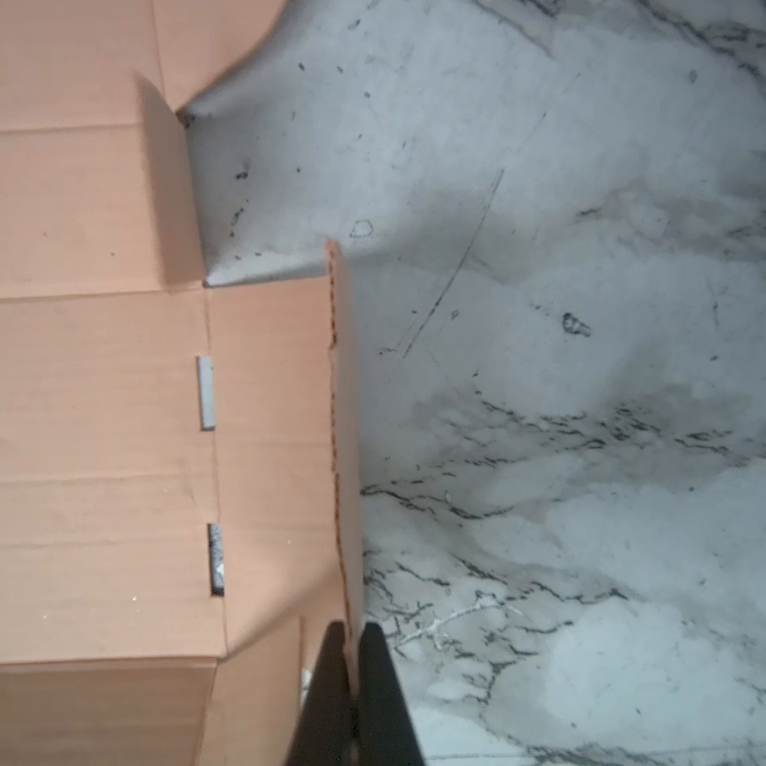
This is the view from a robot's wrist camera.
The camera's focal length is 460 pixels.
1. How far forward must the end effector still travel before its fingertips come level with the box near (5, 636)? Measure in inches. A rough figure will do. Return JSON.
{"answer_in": 1}
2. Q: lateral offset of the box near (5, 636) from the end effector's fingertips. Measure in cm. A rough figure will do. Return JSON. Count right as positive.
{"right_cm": -10}
